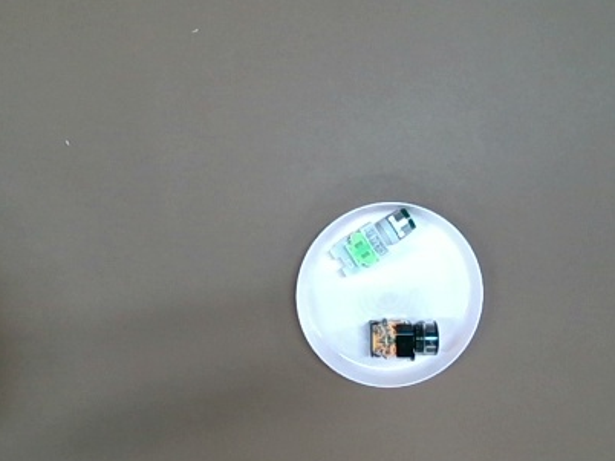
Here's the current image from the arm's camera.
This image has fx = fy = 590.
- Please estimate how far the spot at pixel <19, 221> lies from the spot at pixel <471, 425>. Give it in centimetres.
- 50.8 cm.
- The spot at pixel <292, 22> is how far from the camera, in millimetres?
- 591 mm.
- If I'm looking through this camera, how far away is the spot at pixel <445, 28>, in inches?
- 23.1 in.
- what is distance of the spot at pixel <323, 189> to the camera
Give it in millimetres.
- 595 mm.
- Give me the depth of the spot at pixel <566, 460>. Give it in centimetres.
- 59.6 cm.
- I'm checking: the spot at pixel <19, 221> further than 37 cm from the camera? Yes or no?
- Yes.
